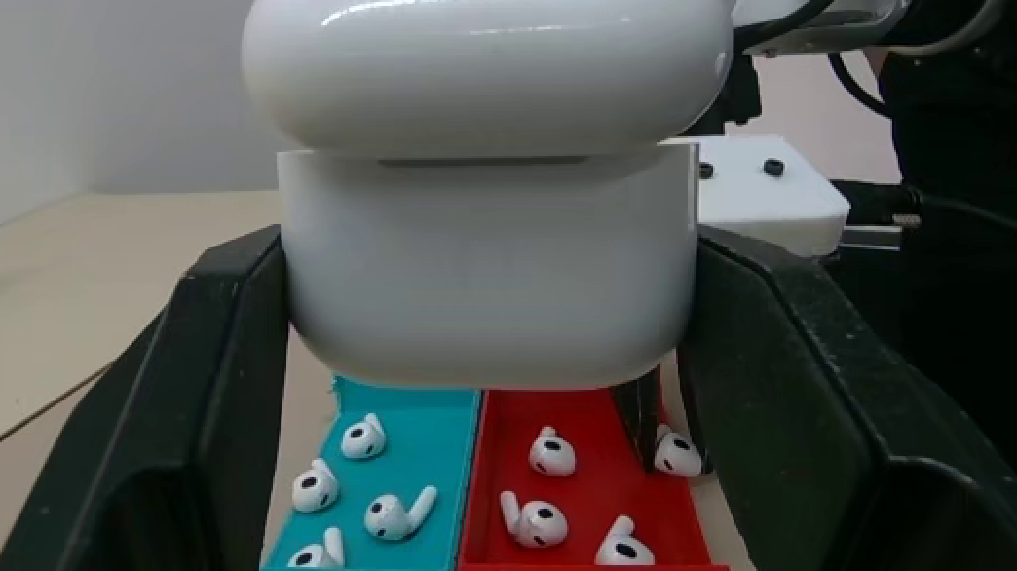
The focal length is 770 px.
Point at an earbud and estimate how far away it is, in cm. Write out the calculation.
Pixel: (534, 525)
Opposite edges: (502, 514), (566, 533)
Size in the image = sqrt((566 - 502)**2 + (533 - 514)**2) = 67 px
Real size ~ 2.3 cm
Distance from the camera = focal length * real size / size in the image = 770 * 2.3 / 67 = 26.4 cm
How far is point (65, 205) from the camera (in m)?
0.865
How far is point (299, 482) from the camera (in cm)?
30.1
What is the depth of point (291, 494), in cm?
31.5
